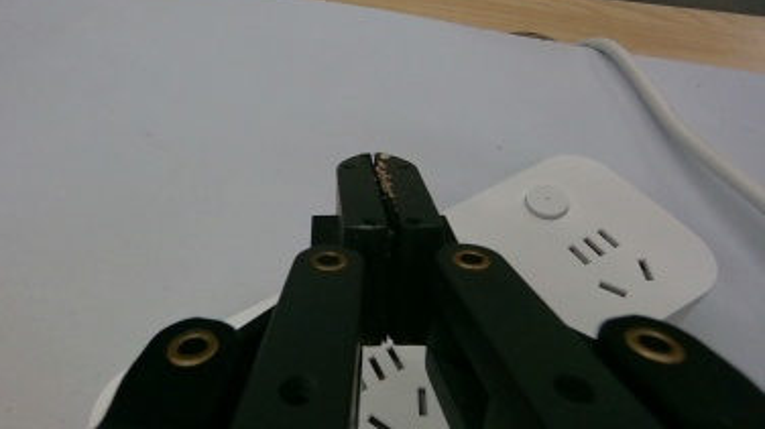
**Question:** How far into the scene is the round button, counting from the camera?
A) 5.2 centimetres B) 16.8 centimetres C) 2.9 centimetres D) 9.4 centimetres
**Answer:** B) 16.8 centimetres

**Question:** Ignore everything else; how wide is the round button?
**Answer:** 1.5 centimetres

